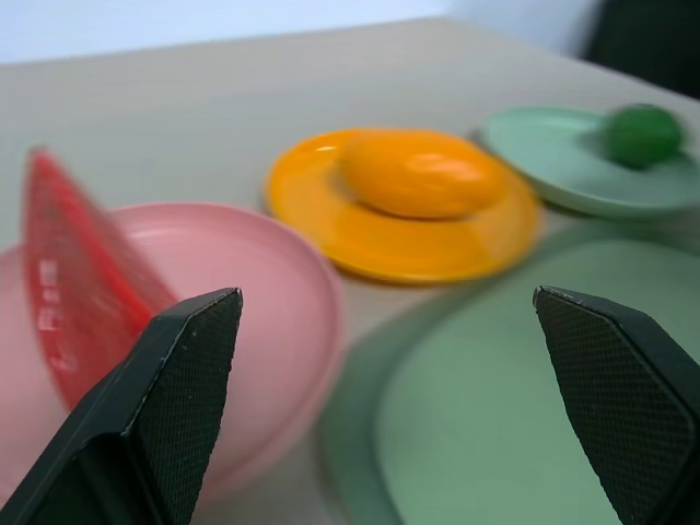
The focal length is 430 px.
point (634, 170) distance to camera: 38.5 cm.
lens-to-point (290, 258) distance: 24.8 cm.
which nearer point (442, 300) or point (496, 130): Point (442, 300).
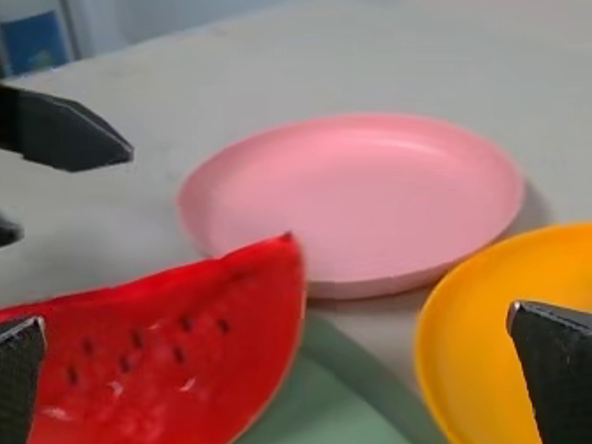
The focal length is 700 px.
point (251, 282) distance to camera: 24.9 cm.
lens-to-point (307, 330) distance: 31.7 cm.
which nearer point (383, 166) or point (316, 425): Point (316, 425).
